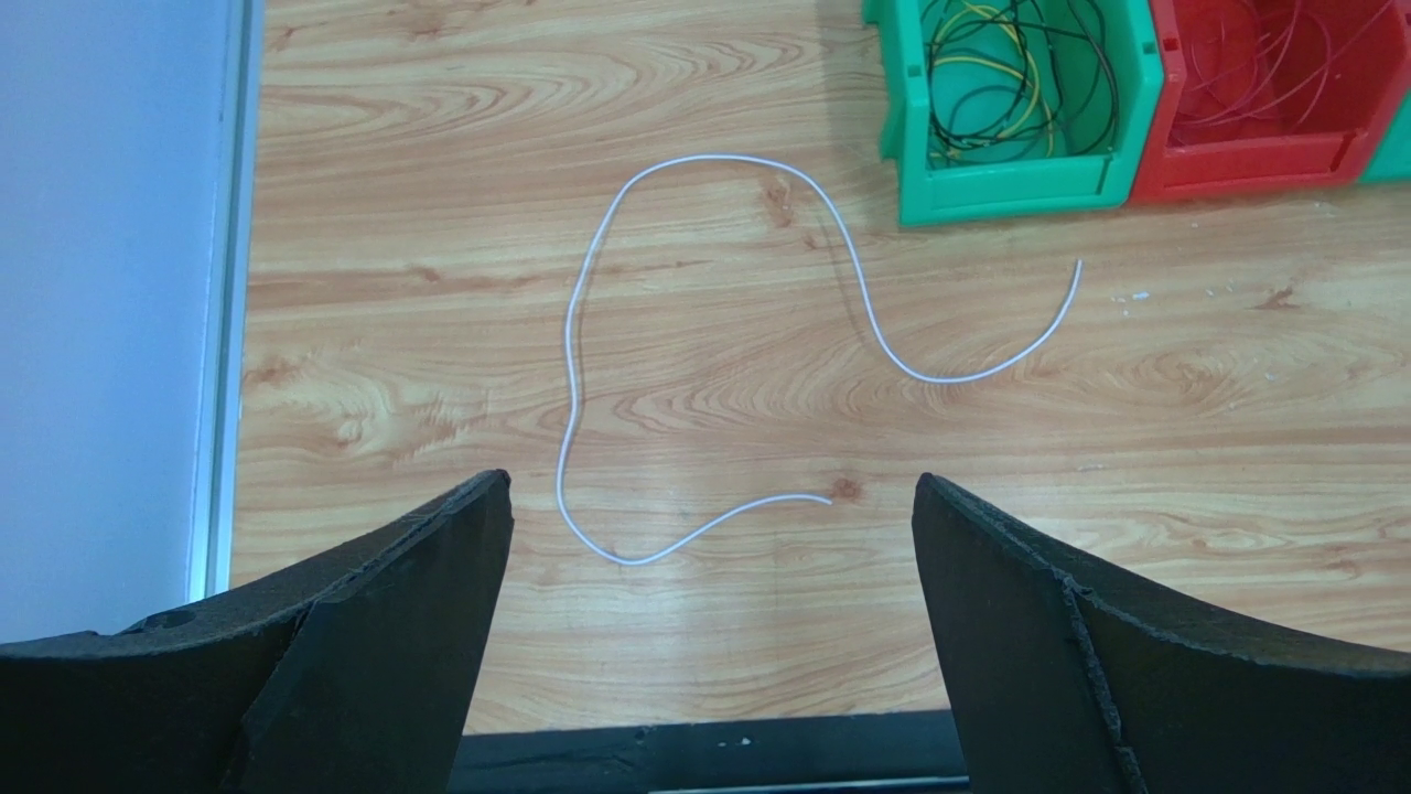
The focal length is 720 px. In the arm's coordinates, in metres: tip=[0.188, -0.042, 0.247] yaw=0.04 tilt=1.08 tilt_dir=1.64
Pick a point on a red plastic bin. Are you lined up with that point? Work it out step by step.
Red plastic bin: pixel (1241, 111)
Going straight down, the gripper lands at: (742, 531)
Offset right in the image: about 0.289 m
Offset up in the image: about 0.240 m
Image right, in the arm's axes = (cos(yaw), sin(yaw)) = (cos(0.04), sin(0.04)) = (0.999, 0.040)
Image up, in the arm's axes = (-sin(yaw), cos(yaw)) = (-0.040, 0.999)
Move = offset right * image right + offset up * image up = 0.289 * (0.999, 0.040) + 0.240 * (-0.040, 0.999) = (0.279, 0.251) m
Target = tip + move = (0.188, -0.042) + (0.279, 0.251) = (0.467, 0.209) m
Distance to move = sqrt(0.279^2 + 0.251^2) = 0.375 m
Lined up (within 0.02 m)? 0.375 >= 0.02, so no
